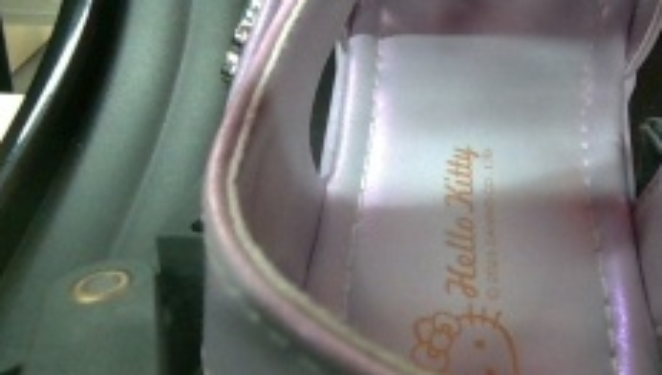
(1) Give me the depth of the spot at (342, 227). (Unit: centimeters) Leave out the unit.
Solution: 9.6
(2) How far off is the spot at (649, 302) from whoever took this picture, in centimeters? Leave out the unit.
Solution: 8.2
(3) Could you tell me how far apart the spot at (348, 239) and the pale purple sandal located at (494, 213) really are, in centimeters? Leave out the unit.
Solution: 2.2
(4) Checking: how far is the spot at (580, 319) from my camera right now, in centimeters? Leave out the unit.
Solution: 8.3
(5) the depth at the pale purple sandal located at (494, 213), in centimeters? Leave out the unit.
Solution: 9.2
